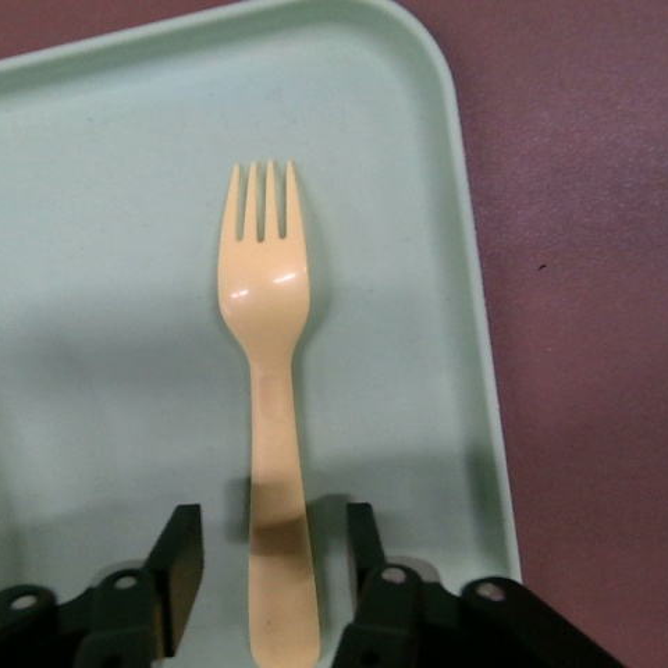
(1) Is the fork at 266,350 inside 8.3 cm of the manipulator's finger tips?
A. No B. Yes
Solution: B.
